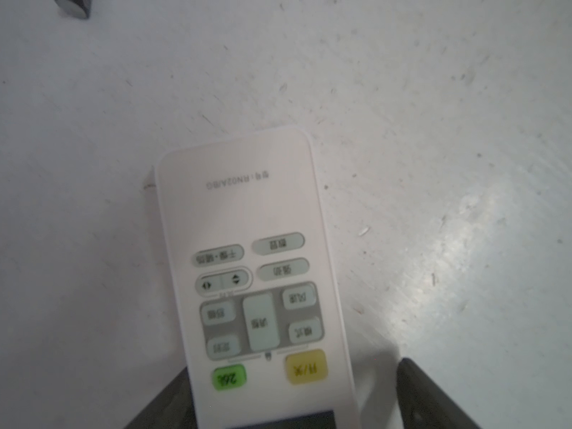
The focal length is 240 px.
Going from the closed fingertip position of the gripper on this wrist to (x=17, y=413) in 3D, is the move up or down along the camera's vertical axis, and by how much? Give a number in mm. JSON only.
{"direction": "down", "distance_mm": 19}

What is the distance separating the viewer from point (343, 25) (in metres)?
0.100

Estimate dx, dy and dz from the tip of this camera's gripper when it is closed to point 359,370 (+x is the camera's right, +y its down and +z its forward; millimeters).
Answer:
(25, 0, 2)

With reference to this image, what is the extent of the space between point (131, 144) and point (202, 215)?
48 mm

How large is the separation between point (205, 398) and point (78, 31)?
0.467ft

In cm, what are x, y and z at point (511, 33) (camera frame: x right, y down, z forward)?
(8.7, -6.6, 9.5)

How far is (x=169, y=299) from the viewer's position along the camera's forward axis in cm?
9.9

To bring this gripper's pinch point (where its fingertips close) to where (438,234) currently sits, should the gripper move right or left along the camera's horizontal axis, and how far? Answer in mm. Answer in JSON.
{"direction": "right", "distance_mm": 56}

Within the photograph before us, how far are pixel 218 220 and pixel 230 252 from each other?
0.011 meters

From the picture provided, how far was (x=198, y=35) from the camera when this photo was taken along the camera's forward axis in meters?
0.105

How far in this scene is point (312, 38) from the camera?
3.95 inches

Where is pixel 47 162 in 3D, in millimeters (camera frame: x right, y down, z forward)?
(-97, -19, 106)

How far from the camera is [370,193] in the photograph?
94 mm

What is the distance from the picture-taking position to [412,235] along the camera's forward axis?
92mm

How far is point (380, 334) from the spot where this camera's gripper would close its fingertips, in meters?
0.036

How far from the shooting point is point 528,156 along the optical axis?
9.1cm

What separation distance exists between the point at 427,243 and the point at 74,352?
15.0 centimetres

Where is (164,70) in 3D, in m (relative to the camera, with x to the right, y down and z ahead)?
(-0.048, -0.054, 0.105)

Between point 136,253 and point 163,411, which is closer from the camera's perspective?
point 163,411

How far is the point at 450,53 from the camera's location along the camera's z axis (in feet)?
0.315

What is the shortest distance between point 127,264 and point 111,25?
9.1 centimetres

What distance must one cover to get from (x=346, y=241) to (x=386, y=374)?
0.052 m

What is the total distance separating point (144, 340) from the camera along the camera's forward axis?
0.098m

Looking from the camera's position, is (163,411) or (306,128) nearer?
(163,411)
